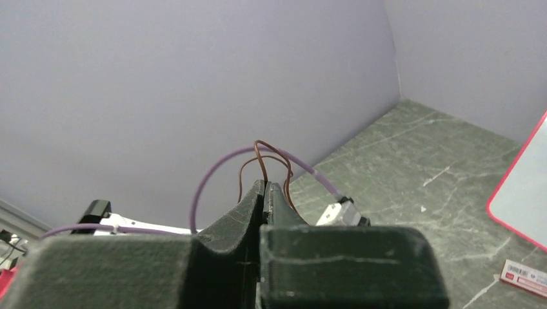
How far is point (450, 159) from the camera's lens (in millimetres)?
679

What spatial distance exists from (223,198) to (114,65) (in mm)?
437

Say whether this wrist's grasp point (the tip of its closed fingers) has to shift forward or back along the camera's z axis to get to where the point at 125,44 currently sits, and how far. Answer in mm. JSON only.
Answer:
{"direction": "forward", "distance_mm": 399}

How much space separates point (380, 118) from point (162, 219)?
73.7cm

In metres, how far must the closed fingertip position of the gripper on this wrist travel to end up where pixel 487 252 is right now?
0.56

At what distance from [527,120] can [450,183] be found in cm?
20.0

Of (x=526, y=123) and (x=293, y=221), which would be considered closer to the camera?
(x=293, y=221)

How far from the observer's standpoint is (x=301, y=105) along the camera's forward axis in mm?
781

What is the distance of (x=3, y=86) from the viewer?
0.50 m

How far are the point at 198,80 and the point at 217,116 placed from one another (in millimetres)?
99

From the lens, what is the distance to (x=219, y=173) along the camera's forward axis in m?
0.77

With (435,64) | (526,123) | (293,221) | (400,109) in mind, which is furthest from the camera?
(400,109)

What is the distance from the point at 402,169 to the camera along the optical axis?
71.9 cm

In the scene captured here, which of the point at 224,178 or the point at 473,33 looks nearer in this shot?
the point at 473,33

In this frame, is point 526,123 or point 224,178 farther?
point 224,178

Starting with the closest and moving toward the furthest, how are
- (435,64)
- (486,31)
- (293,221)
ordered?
(293,221), (486,31), (435,64)

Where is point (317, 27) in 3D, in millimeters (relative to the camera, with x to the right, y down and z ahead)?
(96, -315, 697)

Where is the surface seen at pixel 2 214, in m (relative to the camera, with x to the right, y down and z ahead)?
(-0.585, 0.129, 0.588)

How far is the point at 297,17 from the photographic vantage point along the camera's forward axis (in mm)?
665

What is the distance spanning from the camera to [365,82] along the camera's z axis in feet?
2.75

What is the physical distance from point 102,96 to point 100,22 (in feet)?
0.47

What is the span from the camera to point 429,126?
778 millimetres

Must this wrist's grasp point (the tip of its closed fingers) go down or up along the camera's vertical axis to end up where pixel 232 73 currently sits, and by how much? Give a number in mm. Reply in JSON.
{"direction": "up", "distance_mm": 209}

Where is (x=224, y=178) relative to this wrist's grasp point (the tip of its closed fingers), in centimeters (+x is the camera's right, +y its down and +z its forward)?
(-14.7, 5.3, 63.5)

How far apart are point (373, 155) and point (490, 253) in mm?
360

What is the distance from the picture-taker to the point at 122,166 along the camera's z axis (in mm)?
654

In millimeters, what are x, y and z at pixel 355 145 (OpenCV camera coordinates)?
(236, -25, 856)
